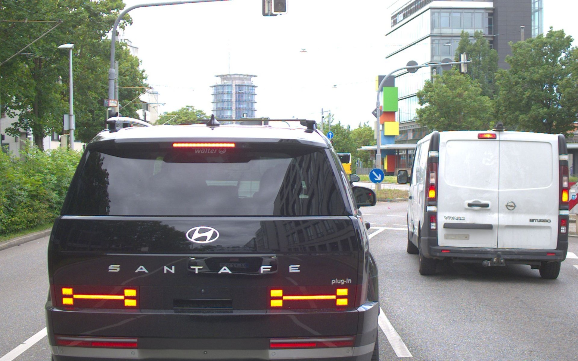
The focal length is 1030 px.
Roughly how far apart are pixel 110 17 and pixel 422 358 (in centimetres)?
4320

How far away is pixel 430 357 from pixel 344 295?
3120mm

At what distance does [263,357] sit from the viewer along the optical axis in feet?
16.9

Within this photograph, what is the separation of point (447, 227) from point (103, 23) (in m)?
38.5

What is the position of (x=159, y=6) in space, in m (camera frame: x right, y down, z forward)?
(-3.60, -4.78, 29.03)

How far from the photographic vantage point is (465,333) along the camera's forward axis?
9379 mm

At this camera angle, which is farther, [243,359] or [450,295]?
[450,295]

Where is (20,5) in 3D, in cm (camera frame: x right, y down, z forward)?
(-1088, -692, 4200)

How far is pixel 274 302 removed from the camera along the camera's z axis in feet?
17.1

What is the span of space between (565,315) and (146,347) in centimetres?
653

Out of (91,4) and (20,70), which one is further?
(91,4)

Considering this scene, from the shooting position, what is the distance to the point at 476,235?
42.7 ft

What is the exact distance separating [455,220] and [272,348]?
821 centimetres

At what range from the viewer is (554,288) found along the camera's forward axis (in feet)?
42.2

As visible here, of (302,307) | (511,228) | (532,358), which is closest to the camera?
(302,307)

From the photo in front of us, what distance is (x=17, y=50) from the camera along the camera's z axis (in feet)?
140

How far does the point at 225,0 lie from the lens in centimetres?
2863

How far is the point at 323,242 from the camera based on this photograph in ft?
17.1

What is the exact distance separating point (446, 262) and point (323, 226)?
831cm

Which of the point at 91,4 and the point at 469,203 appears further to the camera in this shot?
the point at 91,4

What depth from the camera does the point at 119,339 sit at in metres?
5.23

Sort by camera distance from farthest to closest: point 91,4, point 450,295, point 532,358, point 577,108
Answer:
point 577,108 → point 91,4 → point 450,295 → point 532,358

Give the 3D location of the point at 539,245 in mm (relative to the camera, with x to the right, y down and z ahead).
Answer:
(3164, 859, 12933)
